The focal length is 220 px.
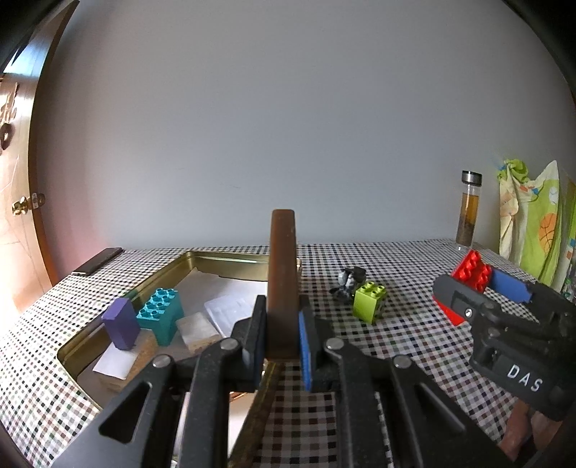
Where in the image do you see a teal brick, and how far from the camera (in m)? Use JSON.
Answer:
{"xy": [160, 313], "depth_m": 0.190}

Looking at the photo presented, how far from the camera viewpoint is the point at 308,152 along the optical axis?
44.0 cm

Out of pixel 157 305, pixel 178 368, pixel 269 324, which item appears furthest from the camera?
pixel 157 305

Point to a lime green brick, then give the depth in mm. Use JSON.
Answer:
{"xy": [370, 301], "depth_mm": 228}

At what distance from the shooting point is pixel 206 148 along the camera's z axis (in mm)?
429

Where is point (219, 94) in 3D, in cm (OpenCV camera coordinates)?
(-13.7, -33.1, 38.4)

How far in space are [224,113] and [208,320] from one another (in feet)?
1.35

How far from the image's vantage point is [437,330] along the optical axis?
0.661 ft

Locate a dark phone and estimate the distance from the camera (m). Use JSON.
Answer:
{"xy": [99, 265], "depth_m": 0.370}

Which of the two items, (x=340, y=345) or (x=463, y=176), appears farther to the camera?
(x=463, y=176)

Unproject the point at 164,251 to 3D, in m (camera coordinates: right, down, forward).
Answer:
(-0.275, 0.012, 0.464)

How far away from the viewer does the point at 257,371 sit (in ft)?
0.23

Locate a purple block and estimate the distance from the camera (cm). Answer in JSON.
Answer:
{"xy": [121, 324], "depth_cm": 14.2}

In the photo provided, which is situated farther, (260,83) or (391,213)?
(391,213)

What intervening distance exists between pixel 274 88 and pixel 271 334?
1.572 feet

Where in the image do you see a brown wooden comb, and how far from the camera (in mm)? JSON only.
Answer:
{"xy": [283, 281], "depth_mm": 120}

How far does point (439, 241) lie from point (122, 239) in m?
0.87

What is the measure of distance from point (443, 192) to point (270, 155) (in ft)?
1.47

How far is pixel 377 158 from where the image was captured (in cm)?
43.1

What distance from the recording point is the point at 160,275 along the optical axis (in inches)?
10.56

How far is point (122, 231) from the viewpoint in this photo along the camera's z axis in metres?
0.49

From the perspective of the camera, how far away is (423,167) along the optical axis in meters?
0.43

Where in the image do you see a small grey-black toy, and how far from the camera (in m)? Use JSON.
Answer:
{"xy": [349, 281], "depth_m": 0.254}
